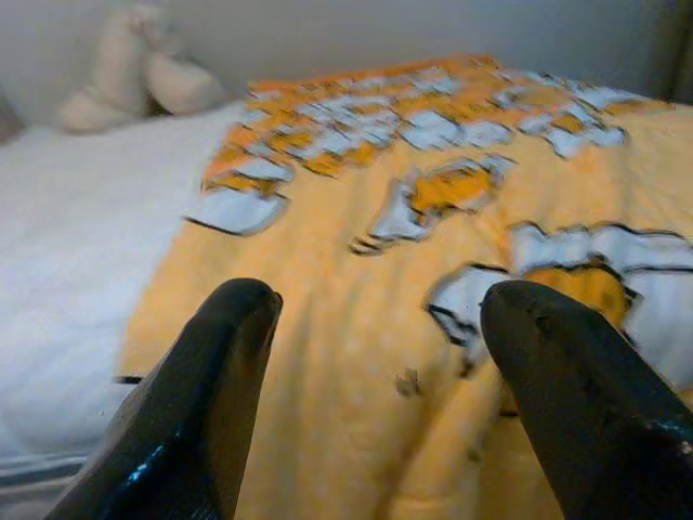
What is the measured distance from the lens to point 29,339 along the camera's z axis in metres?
0.42

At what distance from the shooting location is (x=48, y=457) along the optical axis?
0.37 meters

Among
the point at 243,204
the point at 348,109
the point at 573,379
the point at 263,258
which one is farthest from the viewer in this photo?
the point at 348,109

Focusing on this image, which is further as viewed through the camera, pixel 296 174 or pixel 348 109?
pixel 348 109

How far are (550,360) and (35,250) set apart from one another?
2.174 ft

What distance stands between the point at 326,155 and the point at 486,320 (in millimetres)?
628

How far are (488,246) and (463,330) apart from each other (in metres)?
0.09

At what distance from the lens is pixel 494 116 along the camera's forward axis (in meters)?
0.78

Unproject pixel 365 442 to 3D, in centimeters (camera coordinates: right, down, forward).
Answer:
(1.5, 14.9, 35.3)

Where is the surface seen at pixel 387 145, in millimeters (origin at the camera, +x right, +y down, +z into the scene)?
(65, -179, 711)

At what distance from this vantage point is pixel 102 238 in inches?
22.74

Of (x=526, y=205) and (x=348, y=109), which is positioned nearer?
(x=526, y=205)

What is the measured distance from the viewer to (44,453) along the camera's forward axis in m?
0.37

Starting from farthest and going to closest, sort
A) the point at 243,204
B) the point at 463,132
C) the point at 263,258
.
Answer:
the point at 463,132 → the point at 243,204 → the point at 263,258

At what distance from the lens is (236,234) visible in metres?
0.50

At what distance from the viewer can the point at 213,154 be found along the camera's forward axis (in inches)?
33.58

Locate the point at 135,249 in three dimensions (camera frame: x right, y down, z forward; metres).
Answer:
(-0.259, -0.009, 0.537)

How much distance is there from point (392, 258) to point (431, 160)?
26.2 cm

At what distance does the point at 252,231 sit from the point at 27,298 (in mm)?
249

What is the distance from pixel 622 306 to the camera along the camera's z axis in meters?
0.37

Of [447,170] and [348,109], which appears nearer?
[447,170]

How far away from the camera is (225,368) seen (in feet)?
0.22

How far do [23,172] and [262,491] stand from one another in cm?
91.1
